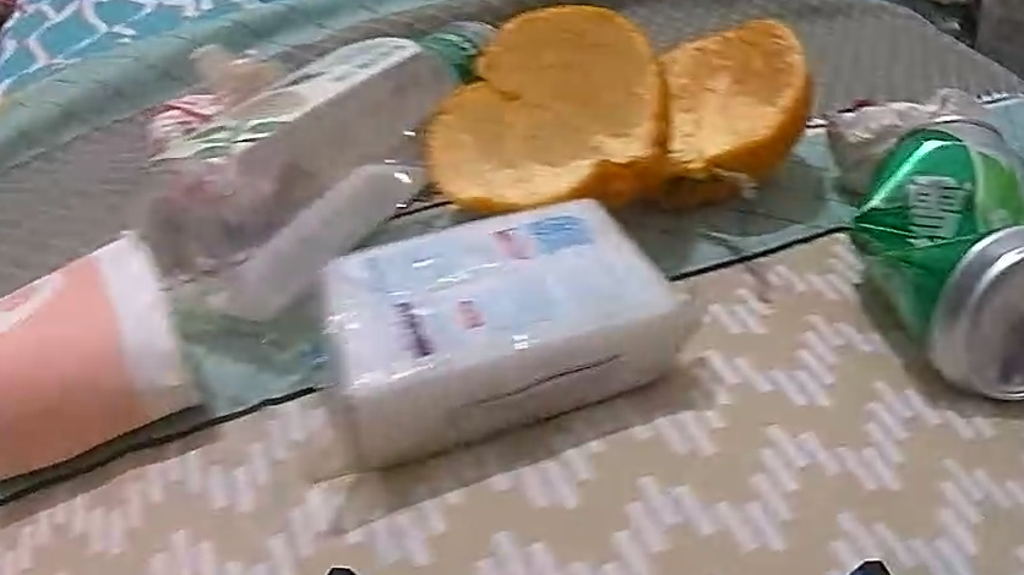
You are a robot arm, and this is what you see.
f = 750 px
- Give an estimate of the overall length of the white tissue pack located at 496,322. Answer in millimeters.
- Roughly 96 millimeters at its longest.
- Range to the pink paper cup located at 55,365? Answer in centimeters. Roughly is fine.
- It's about 18 centimeters away.
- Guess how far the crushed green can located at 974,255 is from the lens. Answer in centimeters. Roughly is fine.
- Estimated at 20 centimeters.
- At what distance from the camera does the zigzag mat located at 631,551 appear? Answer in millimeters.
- The zigzag mat located at 631,551 sits about 190 millimeters away.
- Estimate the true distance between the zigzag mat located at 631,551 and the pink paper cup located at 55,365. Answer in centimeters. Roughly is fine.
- Straight line: 18 centimeters.
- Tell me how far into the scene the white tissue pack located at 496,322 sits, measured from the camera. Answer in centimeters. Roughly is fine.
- It's roughly 20 centimeters from the lens.
